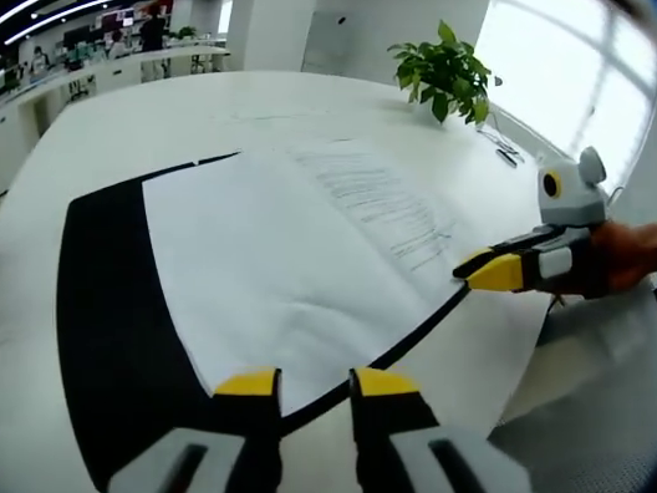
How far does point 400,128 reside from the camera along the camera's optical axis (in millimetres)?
614

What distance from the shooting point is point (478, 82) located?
668 millimetres

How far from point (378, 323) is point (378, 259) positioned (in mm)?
66

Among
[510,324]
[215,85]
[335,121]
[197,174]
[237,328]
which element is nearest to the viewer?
[237,328]

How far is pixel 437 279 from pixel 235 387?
0.681 feet

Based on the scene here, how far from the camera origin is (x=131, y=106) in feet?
1.468

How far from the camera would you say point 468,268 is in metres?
0.230

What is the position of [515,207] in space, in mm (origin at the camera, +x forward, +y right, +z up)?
(474, 421, 88)

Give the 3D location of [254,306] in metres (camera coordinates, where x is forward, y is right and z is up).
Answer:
(0.183, -0.054, -0.044)

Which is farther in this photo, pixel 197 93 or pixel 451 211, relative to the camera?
pixel 197 93

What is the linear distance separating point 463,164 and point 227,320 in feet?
1.972

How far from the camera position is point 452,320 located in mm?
219

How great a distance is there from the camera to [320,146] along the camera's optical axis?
0.388 meters

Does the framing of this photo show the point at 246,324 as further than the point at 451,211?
No

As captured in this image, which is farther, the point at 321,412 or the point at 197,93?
the point at 197,93

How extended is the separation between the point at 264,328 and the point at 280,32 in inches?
120.34

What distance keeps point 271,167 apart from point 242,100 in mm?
360

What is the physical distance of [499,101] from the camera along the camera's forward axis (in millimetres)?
1735

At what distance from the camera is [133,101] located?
1.561 ft

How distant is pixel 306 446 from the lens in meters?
0.127

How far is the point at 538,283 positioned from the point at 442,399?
12.2 cm

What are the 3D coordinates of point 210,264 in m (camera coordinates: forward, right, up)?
(0.201, -0.097, -0.015)

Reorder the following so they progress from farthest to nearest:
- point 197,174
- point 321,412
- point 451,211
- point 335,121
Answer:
1. point 335,121
2. point 451,211
3. point 197,174
4. point 321,412
